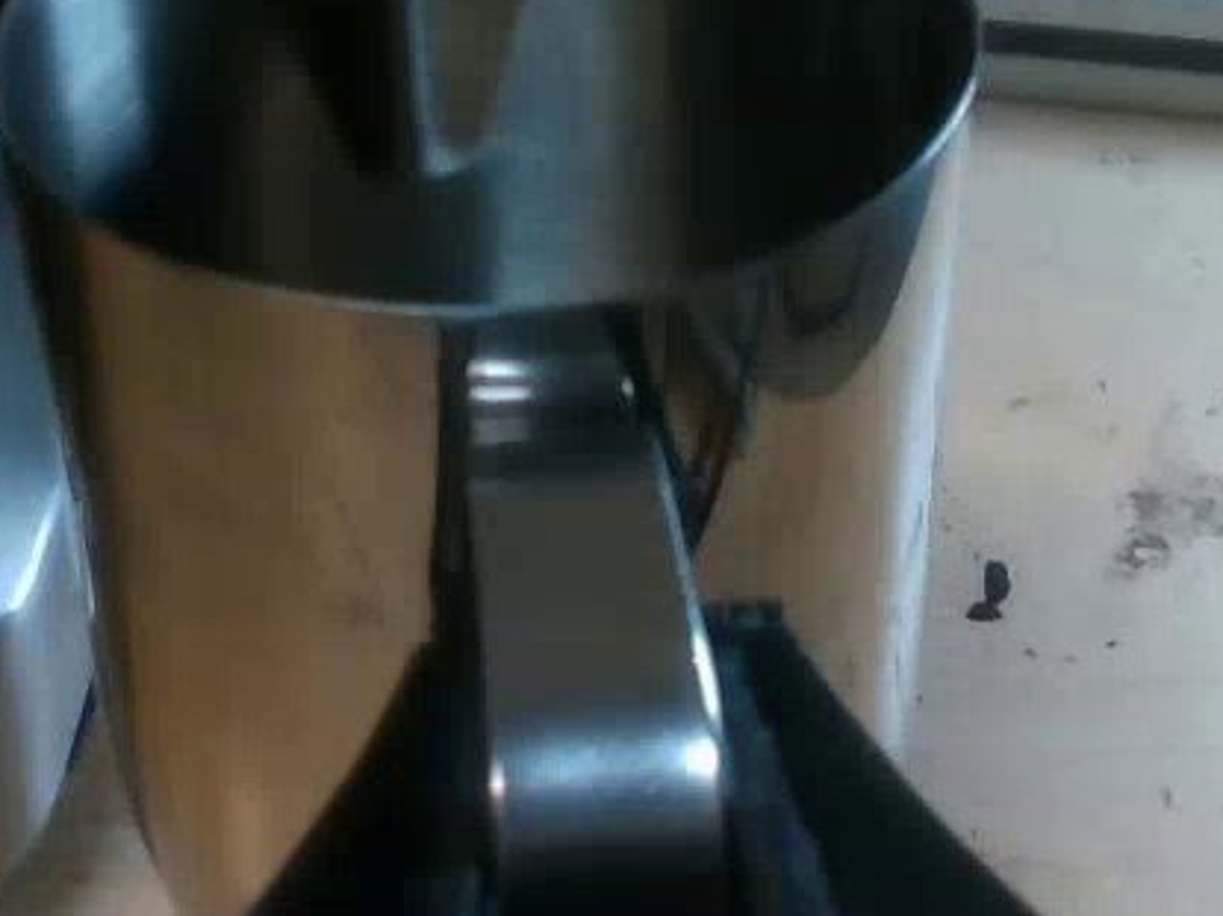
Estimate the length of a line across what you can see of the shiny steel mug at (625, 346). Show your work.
Actual span ≈ 7.2 cm
Edges: (58, 373), (941, 331)
Apparent span = sqrt((941 - 58)^2 + (373 - 331)^2) = 884 px
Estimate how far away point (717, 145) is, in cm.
18.9
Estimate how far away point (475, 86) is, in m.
0.188
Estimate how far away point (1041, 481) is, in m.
0.309
